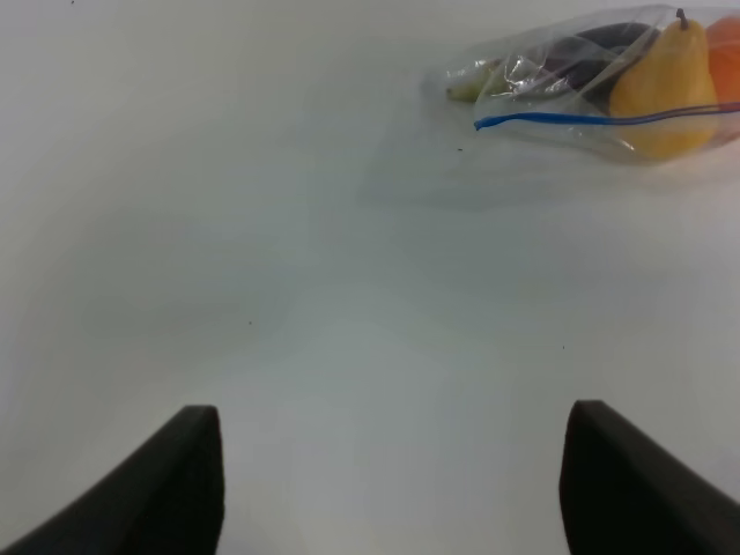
The bag at (x=602, y=88) has a depth from the camera of 53.0 centimetres.
Point (x=256, y=19) sits 59.9 centimetres from the camera.
The distance between the lens and point (x=59, y=308) is 41.7 centimetres.
From the lens, point (x=311, y=153) is about 50.0 centimetres away.
Point (x=428, y=154) has a depth from the camera of 50.1 centimetres.
In camera coordinates, point (x=436, y=258) has a depth of 44.4 centimetres.
The bag at (x=602, y=88) and point (x=708, y=236) sit about 14.1 centimetres from each other.
